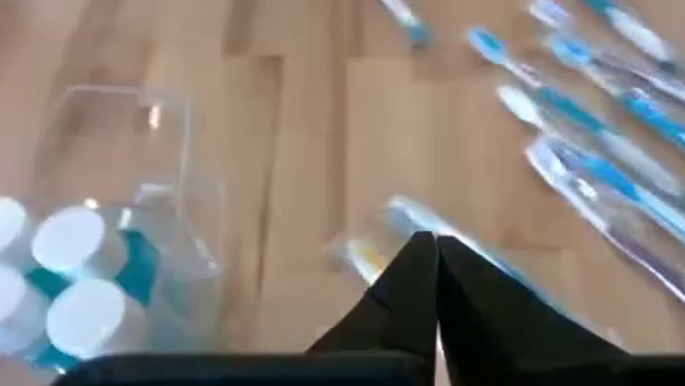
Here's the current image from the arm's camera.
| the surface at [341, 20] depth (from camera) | 15 inches |
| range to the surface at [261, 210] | 12 inches |
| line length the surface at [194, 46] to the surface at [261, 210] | 6 inches |
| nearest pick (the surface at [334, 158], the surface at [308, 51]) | The surface at [334, 158] |
